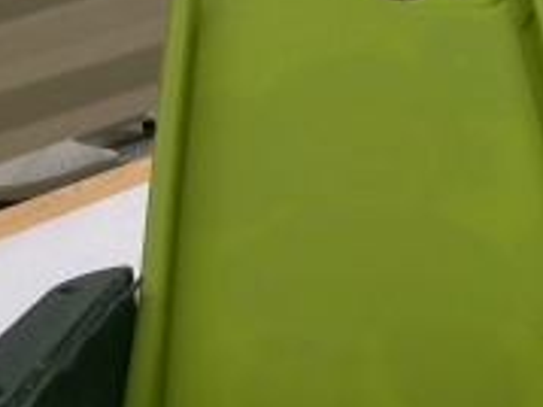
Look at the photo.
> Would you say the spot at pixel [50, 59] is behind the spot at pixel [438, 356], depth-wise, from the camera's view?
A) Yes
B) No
A
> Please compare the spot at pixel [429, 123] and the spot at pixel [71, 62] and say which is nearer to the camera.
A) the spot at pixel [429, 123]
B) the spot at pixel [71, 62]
A
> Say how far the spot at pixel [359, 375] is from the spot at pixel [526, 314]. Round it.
0.03m
